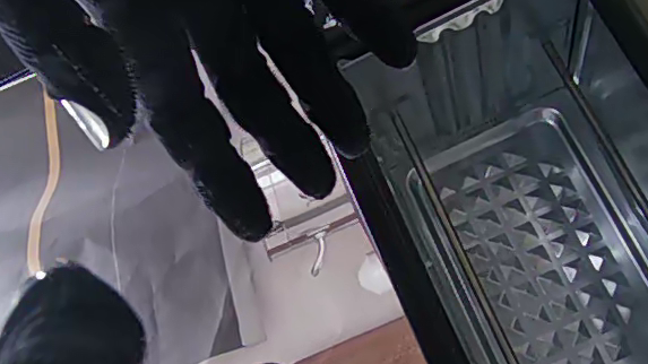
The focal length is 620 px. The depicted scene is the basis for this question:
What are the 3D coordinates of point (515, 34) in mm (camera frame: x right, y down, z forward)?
(115, -88, 370)

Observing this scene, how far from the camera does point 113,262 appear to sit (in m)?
0.884

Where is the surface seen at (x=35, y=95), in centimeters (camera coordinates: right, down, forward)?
(-50.5, -14.8, 117.0)

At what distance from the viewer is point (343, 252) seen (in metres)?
0.735

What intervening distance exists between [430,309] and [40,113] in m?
1.019

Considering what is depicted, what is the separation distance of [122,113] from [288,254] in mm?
611

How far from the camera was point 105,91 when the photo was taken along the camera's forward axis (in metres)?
0.160

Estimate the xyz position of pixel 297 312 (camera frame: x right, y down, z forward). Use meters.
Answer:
(-0.030, 0.154, 0.719)

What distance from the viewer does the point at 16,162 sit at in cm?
109.3

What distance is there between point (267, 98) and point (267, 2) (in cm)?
3.2

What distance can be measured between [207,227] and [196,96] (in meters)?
0.637

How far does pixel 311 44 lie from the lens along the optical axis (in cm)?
21.9

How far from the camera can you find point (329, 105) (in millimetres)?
226

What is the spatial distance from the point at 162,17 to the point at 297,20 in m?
0.044

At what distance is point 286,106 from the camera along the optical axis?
0.233 metres

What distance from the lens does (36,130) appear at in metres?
1.113

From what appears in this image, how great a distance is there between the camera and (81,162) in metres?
1.021
